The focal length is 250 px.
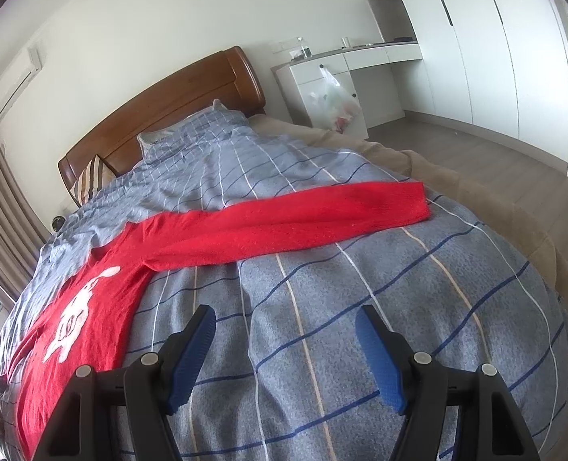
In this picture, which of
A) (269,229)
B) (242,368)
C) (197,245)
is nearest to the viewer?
(242,368)

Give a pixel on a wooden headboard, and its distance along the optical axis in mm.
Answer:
[169, 105], 1494 mm

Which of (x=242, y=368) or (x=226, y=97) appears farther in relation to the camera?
(x=226, y=97)

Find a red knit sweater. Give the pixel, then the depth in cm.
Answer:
[92,310], 25.9 cm

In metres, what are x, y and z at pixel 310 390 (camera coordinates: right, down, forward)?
(0.014, 0.084, 0.110)

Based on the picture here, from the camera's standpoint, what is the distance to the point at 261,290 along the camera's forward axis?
0.623 feet

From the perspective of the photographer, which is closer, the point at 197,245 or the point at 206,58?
the point at 197,245

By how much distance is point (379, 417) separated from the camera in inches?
3.31

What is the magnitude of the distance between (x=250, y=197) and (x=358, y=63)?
163.4 cm

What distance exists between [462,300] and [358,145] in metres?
0.407

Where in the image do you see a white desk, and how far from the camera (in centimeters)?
[345,68], 137.9 centimeters

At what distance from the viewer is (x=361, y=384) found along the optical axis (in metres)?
0.100

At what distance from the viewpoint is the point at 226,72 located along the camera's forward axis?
4.968 ft

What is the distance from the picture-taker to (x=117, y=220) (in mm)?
664

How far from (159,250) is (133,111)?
5.712 feet

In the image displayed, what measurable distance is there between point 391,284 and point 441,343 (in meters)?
0.048

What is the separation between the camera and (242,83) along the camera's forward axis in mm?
1570

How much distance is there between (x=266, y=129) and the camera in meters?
1.067

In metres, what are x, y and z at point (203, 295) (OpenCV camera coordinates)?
(-0.075, 0.060, 0.215)

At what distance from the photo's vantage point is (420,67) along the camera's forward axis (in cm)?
151.4
